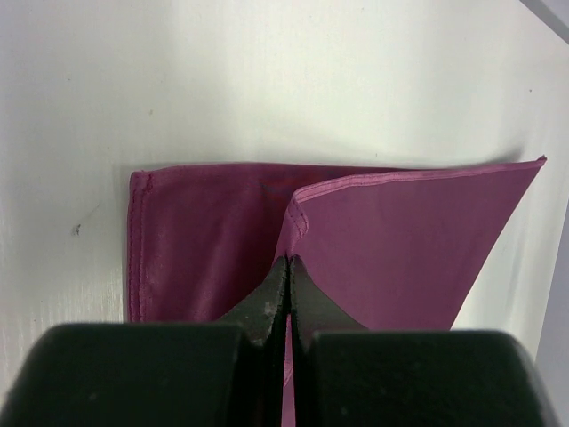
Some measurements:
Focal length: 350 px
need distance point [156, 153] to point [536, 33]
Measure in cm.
around 46.3 centimetres
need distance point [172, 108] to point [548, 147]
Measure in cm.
around 55.9 centimetres
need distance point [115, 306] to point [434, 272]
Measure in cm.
around 28.9 centimetres
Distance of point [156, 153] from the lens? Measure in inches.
around 6.1 inches
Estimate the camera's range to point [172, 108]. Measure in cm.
around 15.6 centimetres
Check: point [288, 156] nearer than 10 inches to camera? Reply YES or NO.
YES
